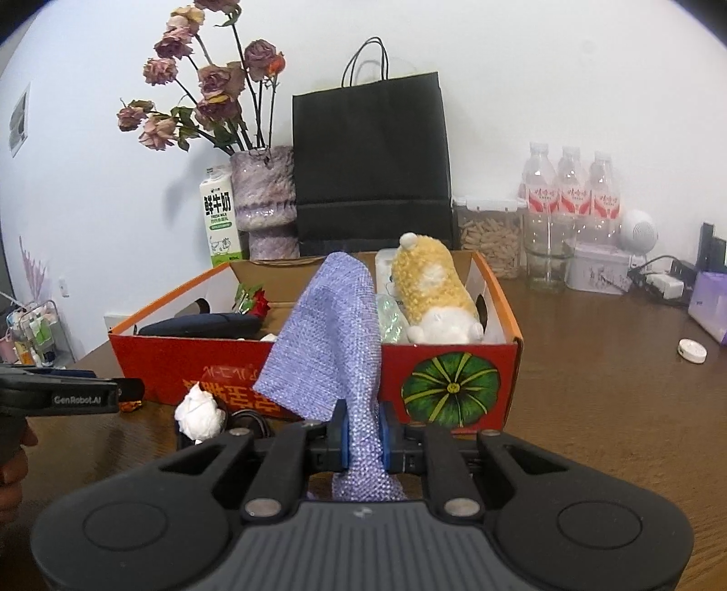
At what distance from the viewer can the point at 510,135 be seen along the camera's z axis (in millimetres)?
488

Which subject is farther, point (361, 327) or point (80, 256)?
point (80, 256)

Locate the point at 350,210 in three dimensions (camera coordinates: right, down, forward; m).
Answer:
(-0.023, -0.191, 0.526)

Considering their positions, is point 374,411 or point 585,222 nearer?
point 374,411

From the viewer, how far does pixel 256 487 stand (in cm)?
6.2

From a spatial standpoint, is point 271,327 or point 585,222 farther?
point 585,222

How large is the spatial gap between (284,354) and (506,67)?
61.5cm

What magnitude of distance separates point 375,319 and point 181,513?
4.65 inches

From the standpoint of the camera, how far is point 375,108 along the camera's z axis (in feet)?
1.46

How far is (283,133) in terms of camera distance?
1.938 ft

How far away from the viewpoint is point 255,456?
84mm

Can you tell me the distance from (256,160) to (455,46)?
16.59 inches

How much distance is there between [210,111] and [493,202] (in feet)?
1.53

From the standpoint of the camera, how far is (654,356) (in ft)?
0.85

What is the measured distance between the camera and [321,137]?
0.49 metres

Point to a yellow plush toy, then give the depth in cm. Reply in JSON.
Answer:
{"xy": [432, 291], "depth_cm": 26.5}

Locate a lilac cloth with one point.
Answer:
[327, 350]

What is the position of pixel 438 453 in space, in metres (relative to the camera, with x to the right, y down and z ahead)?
(0.019, 0.032, 0.080)

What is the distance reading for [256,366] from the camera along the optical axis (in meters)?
0.21
